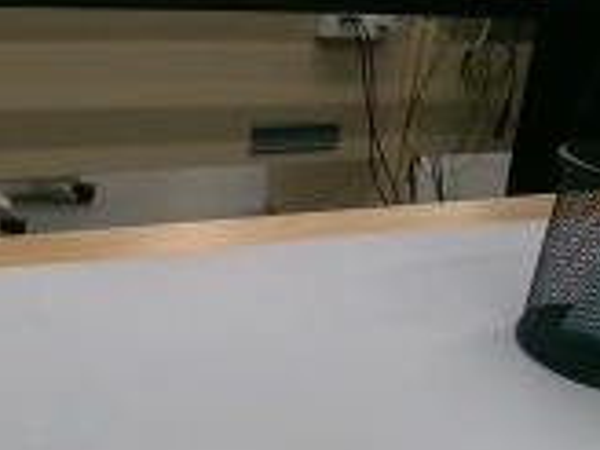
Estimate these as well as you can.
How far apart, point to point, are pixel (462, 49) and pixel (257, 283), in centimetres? 147.0
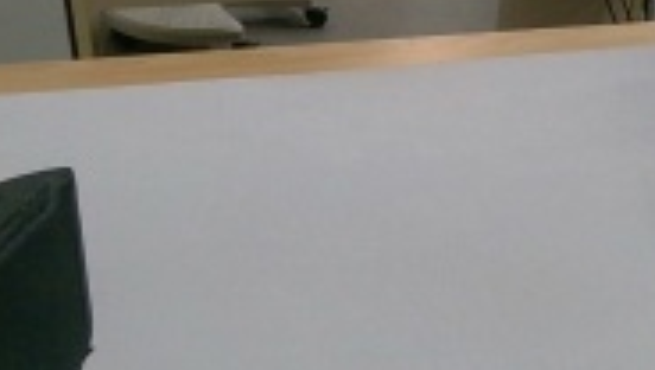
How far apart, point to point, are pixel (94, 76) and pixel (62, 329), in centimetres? 40.8
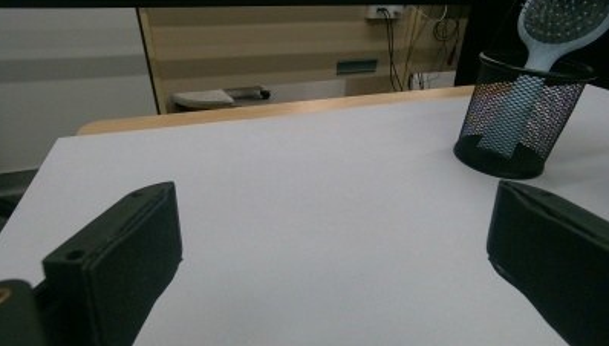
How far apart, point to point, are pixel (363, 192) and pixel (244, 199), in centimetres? 10.1
